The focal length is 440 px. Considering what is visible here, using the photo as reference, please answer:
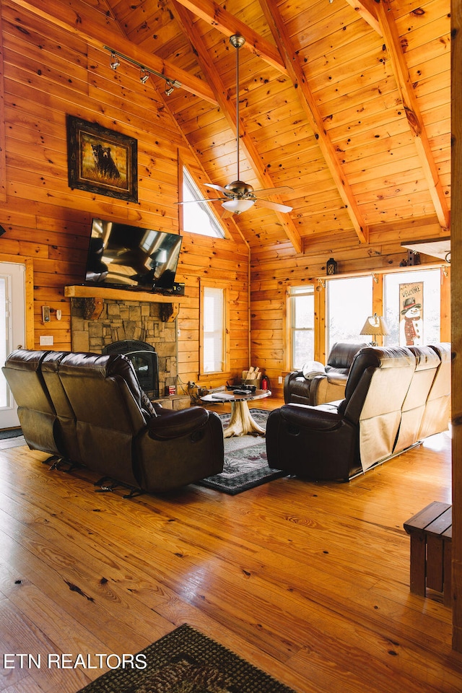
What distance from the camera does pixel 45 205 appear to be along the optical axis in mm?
5688

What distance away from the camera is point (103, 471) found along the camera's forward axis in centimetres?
337

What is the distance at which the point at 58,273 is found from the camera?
5801 mm

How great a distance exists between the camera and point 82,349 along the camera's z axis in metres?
5.91

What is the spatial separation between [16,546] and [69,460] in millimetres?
1564

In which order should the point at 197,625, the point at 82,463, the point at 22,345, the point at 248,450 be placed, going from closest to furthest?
1. the point at 197,625
2. the point at 82,463
3. the point at 248,450
4. the point at 22,345

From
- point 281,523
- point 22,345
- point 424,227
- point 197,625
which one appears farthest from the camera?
point 424,227

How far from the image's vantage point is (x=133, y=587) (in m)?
2.07

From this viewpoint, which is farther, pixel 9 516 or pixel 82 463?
pixel 82 463

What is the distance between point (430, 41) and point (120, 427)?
5.08 m

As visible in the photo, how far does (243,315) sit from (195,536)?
645 cm

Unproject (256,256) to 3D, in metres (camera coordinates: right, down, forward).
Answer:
(0.51, -1.78, 8.77)

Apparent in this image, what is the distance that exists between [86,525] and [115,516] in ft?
0.65

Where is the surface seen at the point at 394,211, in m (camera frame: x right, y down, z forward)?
(2.46, -2.04, 6.68)

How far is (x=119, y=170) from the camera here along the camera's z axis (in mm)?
6465

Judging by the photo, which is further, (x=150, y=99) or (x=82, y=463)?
(x=150, y=99)

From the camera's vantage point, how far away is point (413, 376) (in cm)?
380

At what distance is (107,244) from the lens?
232 inches

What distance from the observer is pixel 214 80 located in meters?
6.17

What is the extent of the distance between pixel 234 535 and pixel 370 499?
112 centimetres

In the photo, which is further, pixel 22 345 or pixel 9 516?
pixel 22 345

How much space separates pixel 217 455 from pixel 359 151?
193 inches

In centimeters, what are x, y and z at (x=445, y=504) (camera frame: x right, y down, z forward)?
(111, 82, 229)
